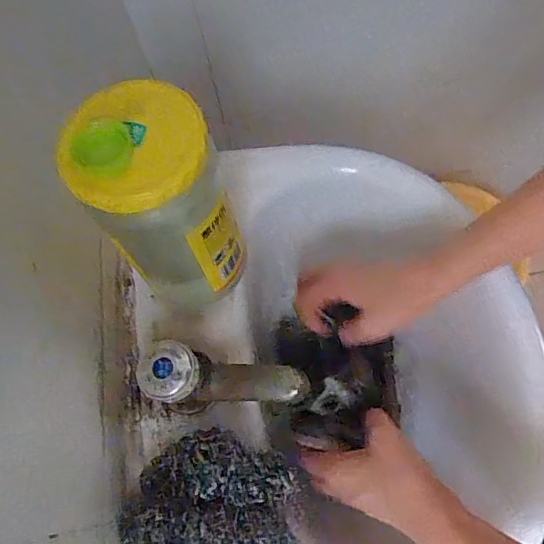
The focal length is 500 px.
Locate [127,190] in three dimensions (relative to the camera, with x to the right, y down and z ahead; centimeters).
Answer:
(-7.5, -4.2, 25.8)

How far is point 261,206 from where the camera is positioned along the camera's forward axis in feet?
1.482

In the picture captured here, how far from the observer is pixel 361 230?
18.58 inches

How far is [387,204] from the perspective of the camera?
46.5cm

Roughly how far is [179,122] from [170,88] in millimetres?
22

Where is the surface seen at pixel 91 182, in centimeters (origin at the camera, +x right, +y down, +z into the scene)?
(-9.3, -4.6, 25.6)

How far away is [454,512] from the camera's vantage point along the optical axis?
29.4cm

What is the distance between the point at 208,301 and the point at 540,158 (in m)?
0.834

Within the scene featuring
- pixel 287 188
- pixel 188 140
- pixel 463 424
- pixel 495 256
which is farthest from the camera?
pixel 287 188

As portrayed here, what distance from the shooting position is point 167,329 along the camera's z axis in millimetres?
403

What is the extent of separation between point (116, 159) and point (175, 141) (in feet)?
0.108

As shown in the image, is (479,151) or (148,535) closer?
(148,535)

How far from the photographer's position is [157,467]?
0.350 m

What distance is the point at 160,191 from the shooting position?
0.858ft

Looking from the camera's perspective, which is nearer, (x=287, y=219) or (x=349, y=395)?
(x=349, y=395)

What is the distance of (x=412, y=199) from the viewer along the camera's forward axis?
0.462 meters

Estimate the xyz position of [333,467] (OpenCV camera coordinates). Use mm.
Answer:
(44, 140, 356)

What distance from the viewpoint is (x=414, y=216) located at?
466 millimetres

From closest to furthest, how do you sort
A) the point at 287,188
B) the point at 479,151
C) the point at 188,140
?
1. the point at 188,140
2. the point at 287,188
3. the point at 479,151

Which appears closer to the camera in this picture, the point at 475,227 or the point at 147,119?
the point at 147,119

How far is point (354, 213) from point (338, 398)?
17.4cm

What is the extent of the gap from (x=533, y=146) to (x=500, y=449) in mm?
747

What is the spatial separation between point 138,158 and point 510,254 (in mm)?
263
